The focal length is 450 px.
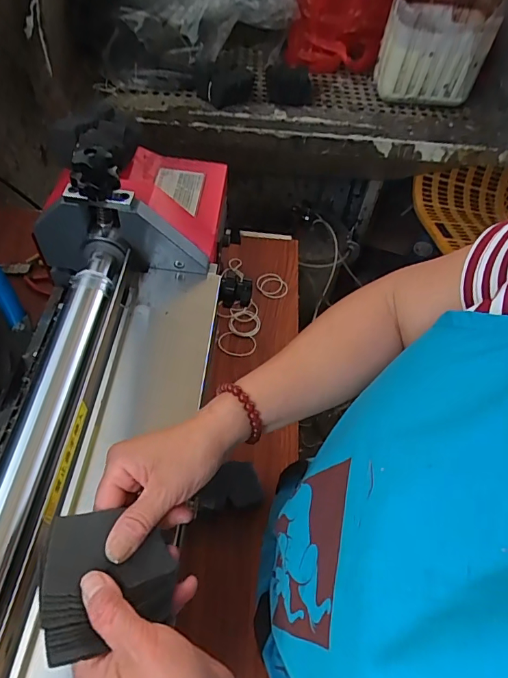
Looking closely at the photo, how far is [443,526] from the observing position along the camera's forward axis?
196mm

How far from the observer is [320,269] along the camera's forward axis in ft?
4.576

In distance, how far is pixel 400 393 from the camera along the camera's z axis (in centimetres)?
26.8

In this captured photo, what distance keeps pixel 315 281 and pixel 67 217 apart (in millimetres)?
1001

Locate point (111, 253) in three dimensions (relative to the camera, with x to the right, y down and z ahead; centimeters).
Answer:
(-15.9, -9.5, 50.9)

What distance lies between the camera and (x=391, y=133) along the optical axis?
940 millimetres

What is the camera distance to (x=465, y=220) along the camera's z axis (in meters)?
1.460

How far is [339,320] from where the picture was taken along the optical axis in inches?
15.22

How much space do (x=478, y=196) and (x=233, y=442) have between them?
1445mm

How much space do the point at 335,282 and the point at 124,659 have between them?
123.9cm

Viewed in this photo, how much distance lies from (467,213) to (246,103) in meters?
0.880

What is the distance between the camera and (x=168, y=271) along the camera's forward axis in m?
0.542

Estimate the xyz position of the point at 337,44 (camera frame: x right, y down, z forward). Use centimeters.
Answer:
(19.1, -67.1, 103.4)

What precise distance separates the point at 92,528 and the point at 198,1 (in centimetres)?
102.4

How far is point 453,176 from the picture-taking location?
139.4cm

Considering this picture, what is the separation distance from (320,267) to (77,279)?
1.012 m

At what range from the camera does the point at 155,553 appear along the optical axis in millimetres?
323

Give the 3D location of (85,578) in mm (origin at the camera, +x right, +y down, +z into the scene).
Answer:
(-107, 152, 289)

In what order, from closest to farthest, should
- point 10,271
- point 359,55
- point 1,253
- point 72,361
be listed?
point 72,361, point 10,271, point 1,253, point 359,55

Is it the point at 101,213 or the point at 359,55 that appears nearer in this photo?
the point at 101,213

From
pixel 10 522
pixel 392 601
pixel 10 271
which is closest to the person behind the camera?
pixel 392 601

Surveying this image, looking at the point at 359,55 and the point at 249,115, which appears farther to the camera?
the point at 359,55

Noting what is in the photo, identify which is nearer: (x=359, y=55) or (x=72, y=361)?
(x=72, y=361)
